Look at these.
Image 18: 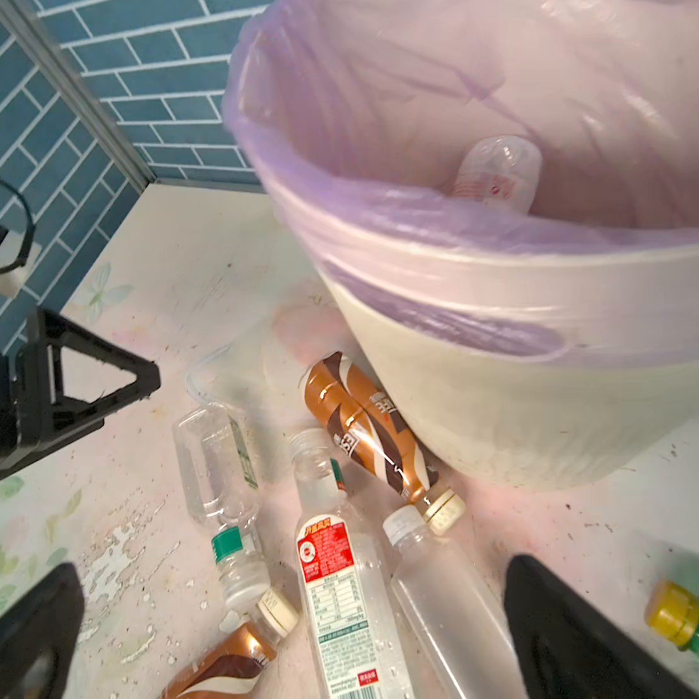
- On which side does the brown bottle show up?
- left
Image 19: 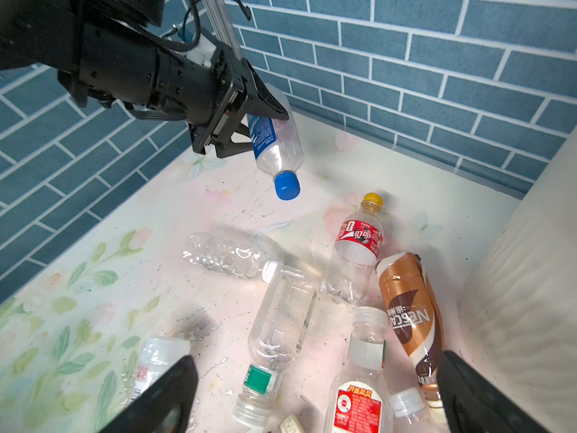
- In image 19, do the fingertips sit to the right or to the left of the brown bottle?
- left
